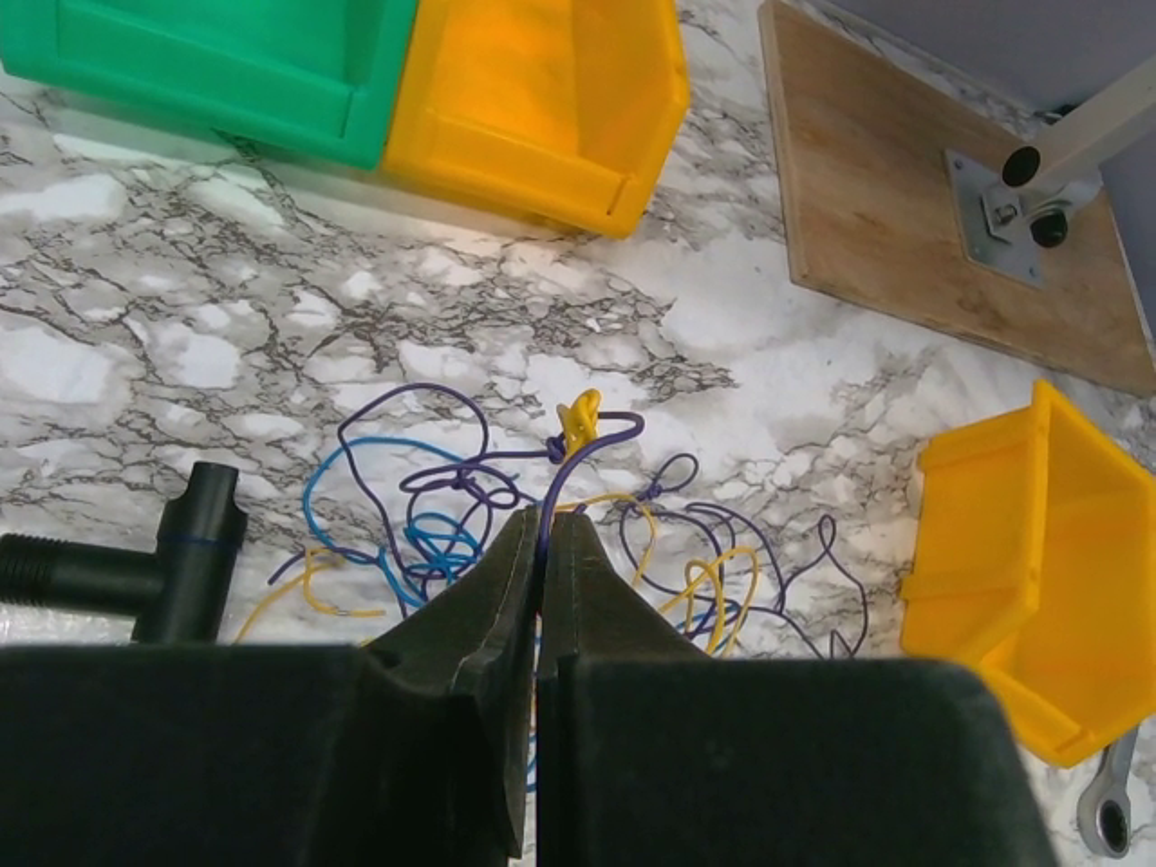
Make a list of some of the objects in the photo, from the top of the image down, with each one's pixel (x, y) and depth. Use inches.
- green plastic bin: [318, 78]; 10.2 in
- yellow plastic bin: [564, 111]; 14.8 in
- wooden board: [860, 141]; 19.4 in
- blue string: [447, 548]; 11.1 in
- yellow plastic bin: [1034, 571]; 13.5 in
- yellow string: [698, 571]; 13.4 in
- black plastic pipe fitting: [176, 593]; 8.4 in
- metal wrench: [1104, 808]; 17.0 in

